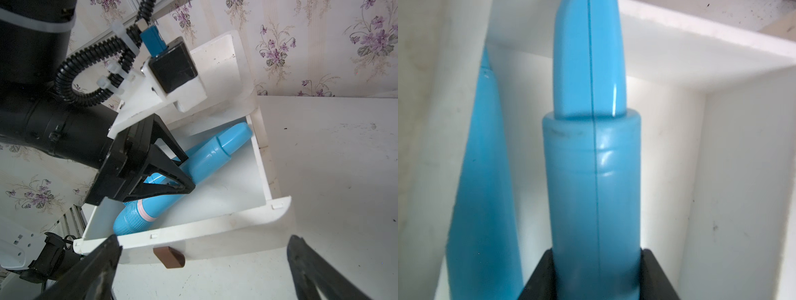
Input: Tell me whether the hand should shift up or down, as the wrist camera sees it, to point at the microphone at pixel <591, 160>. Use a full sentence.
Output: Going by the hand-eye camera, the hand must shift toward the microphone at pixel <591, 160> up.
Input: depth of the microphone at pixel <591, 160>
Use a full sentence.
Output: The distance from the camera to the microphone at pixel <591, 160> is 6.6 cm.
